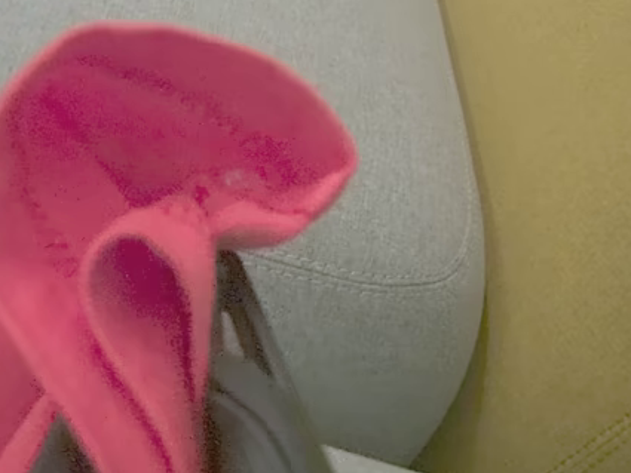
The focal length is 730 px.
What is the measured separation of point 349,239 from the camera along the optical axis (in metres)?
0.360

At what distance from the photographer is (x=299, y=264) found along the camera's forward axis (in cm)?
35.0

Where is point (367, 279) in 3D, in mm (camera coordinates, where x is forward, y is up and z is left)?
(362, -21, -24)

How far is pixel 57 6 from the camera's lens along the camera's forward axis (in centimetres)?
36.2

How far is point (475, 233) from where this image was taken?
406 millimetres

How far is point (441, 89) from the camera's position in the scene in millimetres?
461

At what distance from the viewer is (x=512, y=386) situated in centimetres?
38.9

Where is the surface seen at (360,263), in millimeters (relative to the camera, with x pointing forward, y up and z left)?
(361, -13, -20)

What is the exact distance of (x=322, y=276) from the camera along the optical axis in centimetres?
35.3

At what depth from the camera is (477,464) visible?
40.4 cm

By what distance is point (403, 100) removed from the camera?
17.02 inches

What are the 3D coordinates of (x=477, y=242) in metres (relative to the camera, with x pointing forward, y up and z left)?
(0.404, -0.003, -0.082)

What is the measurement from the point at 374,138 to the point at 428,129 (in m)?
0.042
